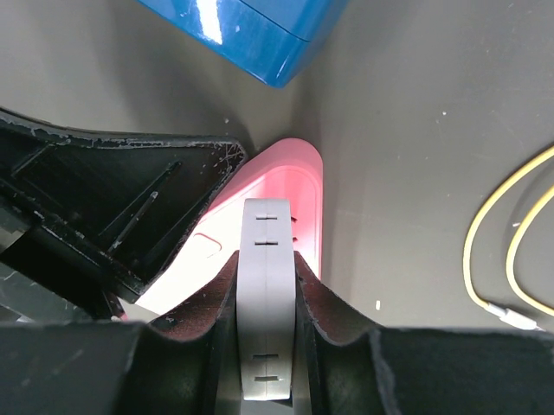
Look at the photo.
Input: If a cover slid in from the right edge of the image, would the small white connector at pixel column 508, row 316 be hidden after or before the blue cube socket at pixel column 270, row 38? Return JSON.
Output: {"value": "before"}
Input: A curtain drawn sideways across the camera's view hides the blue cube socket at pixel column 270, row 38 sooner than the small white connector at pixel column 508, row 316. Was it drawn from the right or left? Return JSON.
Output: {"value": "left"}
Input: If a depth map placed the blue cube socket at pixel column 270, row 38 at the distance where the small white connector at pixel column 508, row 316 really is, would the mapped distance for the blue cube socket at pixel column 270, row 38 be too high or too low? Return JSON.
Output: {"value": "too high"}
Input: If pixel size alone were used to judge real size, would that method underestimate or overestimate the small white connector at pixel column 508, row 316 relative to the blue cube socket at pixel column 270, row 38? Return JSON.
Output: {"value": "underestimate"}
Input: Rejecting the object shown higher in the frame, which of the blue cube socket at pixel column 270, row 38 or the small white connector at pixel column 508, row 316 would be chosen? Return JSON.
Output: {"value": "the small white connector"}
